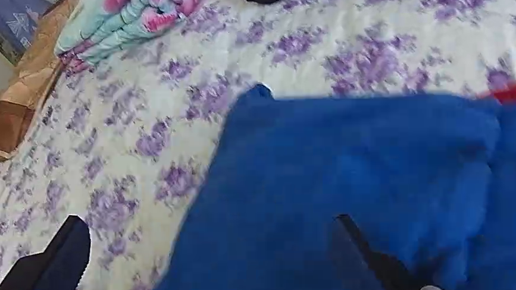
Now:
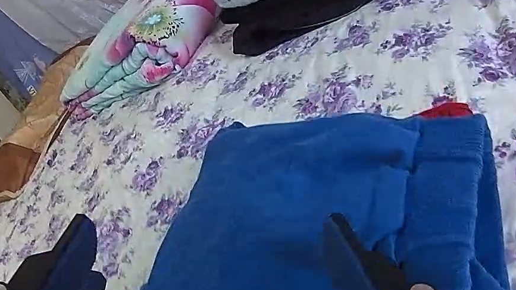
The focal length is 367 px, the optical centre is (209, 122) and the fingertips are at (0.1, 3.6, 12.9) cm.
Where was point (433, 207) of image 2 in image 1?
out of view
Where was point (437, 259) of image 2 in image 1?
out of view
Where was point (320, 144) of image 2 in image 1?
[382, 128]
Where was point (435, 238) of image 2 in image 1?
out of view
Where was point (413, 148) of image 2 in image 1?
[494, 140]
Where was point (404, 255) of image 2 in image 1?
[479, 268]
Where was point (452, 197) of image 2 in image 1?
out of view
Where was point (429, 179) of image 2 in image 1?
[513, 180]
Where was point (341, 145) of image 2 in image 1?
[410, 131]
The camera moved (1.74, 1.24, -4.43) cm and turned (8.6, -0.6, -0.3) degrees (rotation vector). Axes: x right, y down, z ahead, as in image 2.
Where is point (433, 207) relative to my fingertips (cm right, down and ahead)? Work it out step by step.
In image 1: out of view, so can't triangulate
Estimated depth ≈ 12.6 cm
Right of the camera ≈ 9.1 cm
Down from the camera ≈ 3.4 cm
Offset = (right, down, depth) − fingertips = (9.1, 3.4, 12.6) − (0.1, 3.6, 12.9) = (9.0, -0.2, -0.3) cm
Would the fingertips close on that exact spot? no
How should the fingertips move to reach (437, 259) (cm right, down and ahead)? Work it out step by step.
In image 1: out of view, so can't triangulate
Estimated depth ≈ 11.3 cm
Right of the camera ≈ 8.7 cm
Down from the camera ≈ 5.2 cm
Offset = (right, down, depth) − fingertips = (8.7, 5.2, 11.3) − (0.1, 3.6, 12.9) = (8.6, 1.6, -1.6) cm
Would the fingertips close on that exact spot? no
